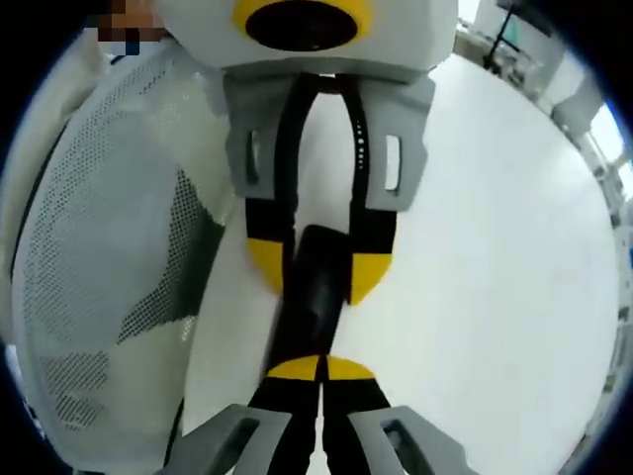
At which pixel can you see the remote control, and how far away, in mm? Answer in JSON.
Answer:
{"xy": [315, 297], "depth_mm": 130}

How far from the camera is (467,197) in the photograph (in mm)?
159

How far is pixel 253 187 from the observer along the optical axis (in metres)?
0.096

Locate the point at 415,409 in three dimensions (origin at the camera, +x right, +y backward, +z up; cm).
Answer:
(7.8, -12.0, -12.4)

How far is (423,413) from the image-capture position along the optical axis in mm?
118

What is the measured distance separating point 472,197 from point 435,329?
0.428ft

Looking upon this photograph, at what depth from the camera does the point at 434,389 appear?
0.123 m

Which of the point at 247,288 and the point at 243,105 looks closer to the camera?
the point at 243,105

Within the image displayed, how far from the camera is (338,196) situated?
6.45 inches

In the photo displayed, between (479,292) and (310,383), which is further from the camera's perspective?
(479,292)

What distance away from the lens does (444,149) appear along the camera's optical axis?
17.4 cm

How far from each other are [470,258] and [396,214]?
111 mm

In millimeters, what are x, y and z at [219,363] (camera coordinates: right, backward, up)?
(-78, -135, -87)

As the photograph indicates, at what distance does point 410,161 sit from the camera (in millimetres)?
78

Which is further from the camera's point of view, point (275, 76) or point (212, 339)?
point (212, 339)

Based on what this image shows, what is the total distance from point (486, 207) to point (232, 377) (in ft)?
0.903

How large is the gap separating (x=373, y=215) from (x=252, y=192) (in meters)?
0.060

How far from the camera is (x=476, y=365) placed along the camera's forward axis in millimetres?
123
